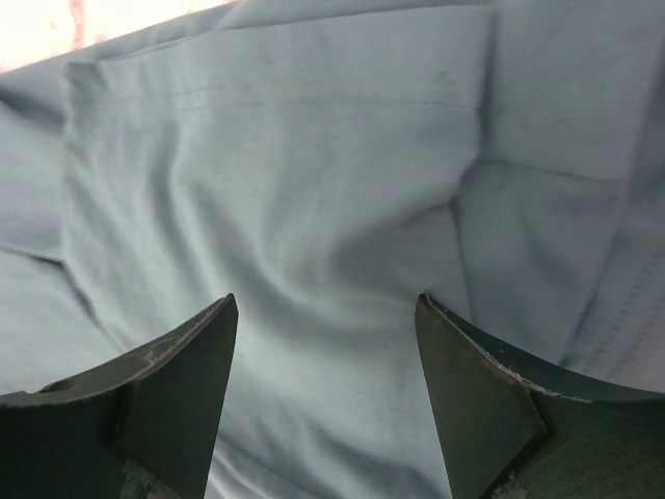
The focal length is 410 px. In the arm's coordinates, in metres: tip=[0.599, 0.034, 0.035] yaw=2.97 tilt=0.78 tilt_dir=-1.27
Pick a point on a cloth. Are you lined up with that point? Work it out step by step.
Cloth: at (326, 161)
Spot straight below the gripper: (342, 295)
Offset right in the picture ~ -0.007 m
Offset up in the picture ~ 0.053 m
Picture right, in the arm's axes = (cos(yaw), sin(yaw)) = (cos(2.97), sin(2.97)) = (-0.985, 0.171)
Picture up, in the arm's axes = (-sin(yaw), cos(yaw)) = (-0.171, -0.985)
Move = offset right * picture right + offset up * picture up = -0.007 * (-0.985, 0.171) + 0.053 * (-0.171, -0.985) = (-0.002, -0.053) m
Target = tip + move = (0.599, 0.034) + (-0.002, -0.053) = (0.597, -0.019) m
Length of the move = sqrt((-0.002)**2 + (-0.053)**2) = 0.053 m
Lined up (within 0.02 m)? 0.053 >= 0.02, so no
